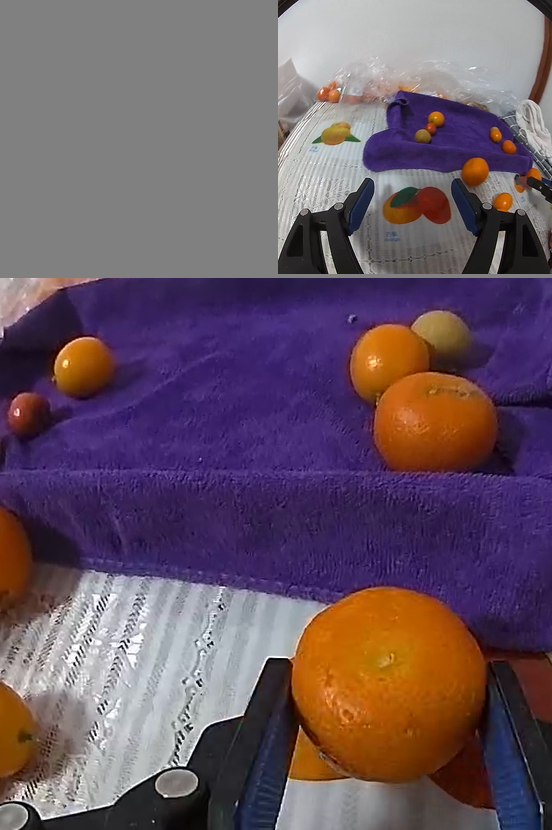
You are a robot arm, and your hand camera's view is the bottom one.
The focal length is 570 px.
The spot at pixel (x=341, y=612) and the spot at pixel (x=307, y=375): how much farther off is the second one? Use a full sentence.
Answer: Along the optical axis, the spot at pixel (x=307, y=375) is offset behind the spot at pixel (x=341, y=612) by 139 mm.
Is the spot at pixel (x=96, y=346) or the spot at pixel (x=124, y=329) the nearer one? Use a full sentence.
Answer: Of the spot at pixel (x=96, y=346) and the spot at pixel (x=124, y=329), nearest the camera position is the spot at pixel (x=96, y=346).
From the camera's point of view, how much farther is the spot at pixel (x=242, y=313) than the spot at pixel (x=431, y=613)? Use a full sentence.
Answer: The range offset of the spot at pixel (x=242, y=313) beyond the spot at pixel (x=431, y=613) is 213 mm.
